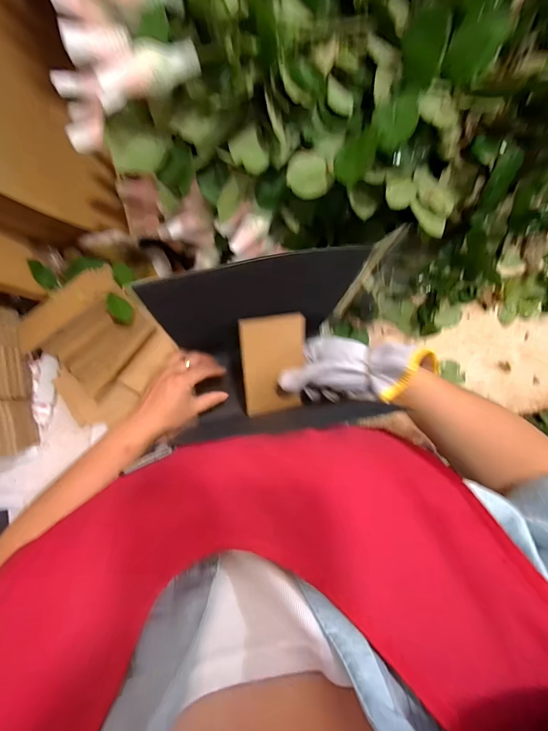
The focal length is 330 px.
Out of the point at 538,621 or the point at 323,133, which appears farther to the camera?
the point at 323,133

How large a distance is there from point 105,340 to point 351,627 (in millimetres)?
470

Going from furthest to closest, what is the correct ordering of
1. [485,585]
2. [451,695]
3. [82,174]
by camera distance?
1. [82,174]
2. [485,585]
3. [451,695]

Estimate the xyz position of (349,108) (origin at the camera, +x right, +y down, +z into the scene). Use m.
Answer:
(0.076, -0.256, 0.330)

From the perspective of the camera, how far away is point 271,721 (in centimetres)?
13.6

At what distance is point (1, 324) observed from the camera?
0.499 m

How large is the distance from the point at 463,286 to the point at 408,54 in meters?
0.355

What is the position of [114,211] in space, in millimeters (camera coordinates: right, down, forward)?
(-263, -254, 547)

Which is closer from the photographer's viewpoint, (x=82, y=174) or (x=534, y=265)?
(x=82, y=174)

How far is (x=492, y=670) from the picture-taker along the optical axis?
137 mm

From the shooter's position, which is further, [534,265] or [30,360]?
[534,265]

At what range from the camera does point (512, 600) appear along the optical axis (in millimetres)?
153

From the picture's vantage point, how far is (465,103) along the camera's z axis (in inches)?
13.38

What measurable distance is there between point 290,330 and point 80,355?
12.42 inches

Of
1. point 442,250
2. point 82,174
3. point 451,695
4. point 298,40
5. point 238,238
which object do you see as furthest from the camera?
point 442,250

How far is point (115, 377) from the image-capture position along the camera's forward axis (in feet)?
1.620

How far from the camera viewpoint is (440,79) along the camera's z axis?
33.4 centimetres

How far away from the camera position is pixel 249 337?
40.9 cm

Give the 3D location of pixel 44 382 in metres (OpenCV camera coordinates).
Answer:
(-0.369, 0.027, 0.532)

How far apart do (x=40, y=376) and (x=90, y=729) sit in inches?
20.32

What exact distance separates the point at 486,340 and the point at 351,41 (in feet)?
1.616

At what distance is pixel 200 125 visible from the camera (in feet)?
1.060

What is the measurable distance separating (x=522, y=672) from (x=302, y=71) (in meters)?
0.436
